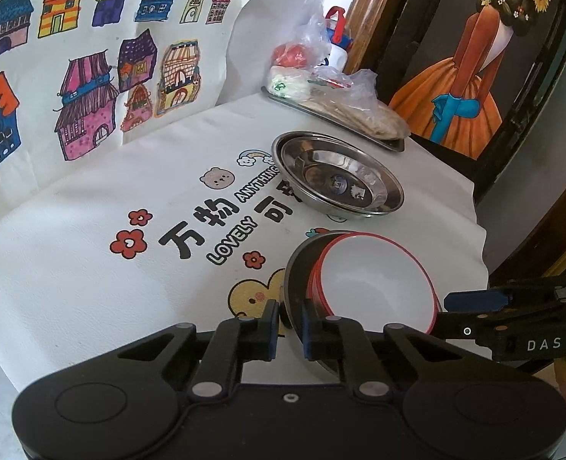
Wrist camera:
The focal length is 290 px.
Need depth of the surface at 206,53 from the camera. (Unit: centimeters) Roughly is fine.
35 cm.
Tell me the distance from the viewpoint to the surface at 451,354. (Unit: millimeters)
69 mm.
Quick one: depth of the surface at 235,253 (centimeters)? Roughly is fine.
24 cm.
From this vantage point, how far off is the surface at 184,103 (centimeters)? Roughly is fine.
36 cm.
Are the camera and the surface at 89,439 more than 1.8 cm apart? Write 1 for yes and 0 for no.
1
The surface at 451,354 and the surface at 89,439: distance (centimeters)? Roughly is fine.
10 cm.
